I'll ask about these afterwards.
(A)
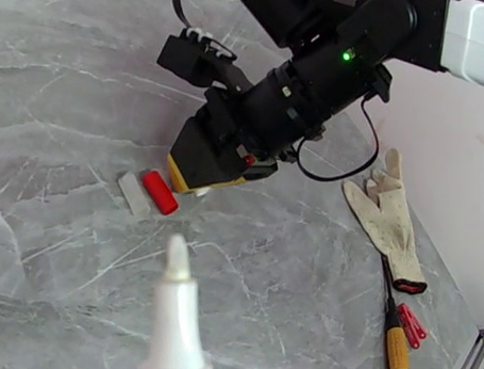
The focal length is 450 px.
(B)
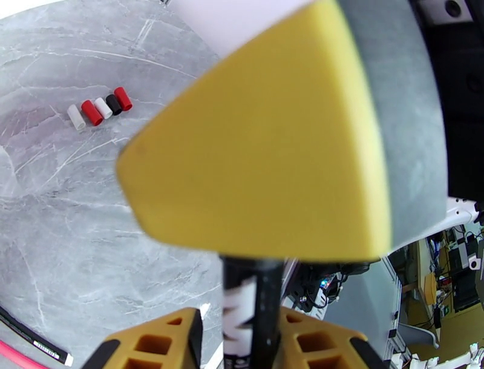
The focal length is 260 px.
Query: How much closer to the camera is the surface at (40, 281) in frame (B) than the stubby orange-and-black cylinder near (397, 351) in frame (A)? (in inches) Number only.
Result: 9.7
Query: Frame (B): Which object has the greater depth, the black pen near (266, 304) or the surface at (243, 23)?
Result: surface at (243, 23)
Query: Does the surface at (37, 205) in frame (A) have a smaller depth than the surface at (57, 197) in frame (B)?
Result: no
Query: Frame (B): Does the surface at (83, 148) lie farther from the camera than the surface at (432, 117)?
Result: yes
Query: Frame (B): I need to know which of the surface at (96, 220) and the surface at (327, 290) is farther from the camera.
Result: surface at (327, 290)
